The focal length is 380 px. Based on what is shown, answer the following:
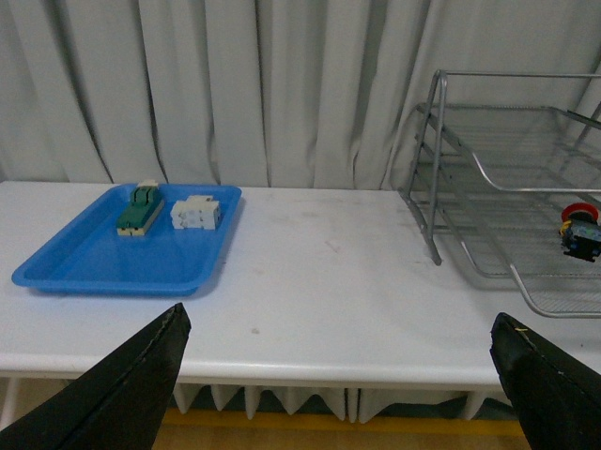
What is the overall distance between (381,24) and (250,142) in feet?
1.019

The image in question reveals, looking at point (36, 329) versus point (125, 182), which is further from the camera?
point (125, 182)

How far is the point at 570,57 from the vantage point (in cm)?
61.5

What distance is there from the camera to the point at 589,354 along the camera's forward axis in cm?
42.6

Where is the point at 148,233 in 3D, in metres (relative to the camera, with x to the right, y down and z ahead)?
(-0.258, 0.006, 0.639)

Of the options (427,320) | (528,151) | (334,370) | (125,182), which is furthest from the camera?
(125,182)

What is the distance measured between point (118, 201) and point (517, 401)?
767 mm

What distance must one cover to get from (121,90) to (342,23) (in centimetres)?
41.5

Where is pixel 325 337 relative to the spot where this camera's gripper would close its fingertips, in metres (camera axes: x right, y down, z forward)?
(0.021, 0.106, 0.343)

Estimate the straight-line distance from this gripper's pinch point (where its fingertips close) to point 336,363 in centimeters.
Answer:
33.6

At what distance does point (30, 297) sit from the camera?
49.9cm

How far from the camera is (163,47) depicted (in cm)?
64.3

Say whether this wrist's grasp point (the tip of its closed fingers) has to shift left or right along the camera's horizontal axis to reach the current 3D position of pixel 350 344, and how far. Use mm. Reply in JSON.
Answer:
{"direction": "right", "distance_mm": 50}

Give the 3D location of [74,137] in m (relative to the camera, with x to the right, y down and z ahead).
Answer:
(-0.449, -0.186, 0.741)

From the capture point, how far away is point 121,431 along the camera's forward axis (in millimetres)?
72

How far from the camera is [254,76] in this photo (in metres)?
0.663

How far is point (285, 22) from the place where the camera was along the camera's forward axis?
608 millimetres

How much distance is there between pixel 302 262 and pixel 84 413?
1.702ft

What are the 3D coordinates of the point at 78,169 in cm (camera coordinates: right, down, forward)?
(-46.8, -13.0, 78.5)

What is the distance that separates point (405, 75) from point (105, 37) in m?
0.520

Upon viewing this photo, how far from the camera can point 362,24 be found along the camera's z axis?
0.606 m

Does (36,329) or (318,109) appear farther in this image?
(318,109)

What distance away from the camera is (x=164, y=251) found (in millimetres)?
595

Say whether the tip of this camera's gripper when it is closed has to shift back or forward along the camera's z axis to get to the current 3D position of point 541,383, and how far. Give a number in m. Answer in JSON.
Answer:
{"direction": "back", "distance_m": 0.021}

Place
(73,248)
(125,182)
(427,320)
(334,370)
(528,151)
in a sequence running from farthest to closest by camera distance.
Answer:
1. (125,182)
2. (528,151)
3. (73,248)
4. (427,320)
5. (334,370)

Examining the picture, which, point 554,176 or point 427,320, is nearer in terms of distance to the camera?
point 427,320

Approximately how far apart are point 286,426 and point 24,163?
38.02 inches
